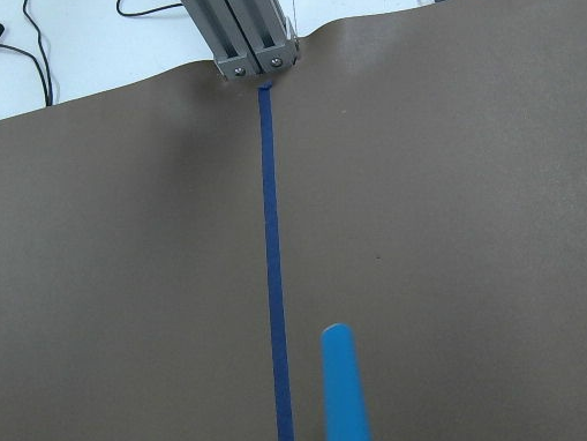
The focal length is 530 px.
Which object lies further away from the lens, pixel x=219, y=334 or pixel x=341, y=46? pixel x=341, y=46
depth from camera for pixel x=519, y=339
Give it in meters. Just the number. 0.303
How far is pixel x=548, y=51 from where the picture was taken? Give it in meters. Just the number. 0.383
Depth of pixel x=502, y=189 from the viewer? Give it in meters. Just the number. 0.346
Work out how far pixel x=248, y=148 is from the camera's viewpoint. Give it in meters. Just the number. 0.421
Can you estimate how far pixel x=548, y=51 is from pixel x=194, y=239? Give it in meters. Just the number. 0.295
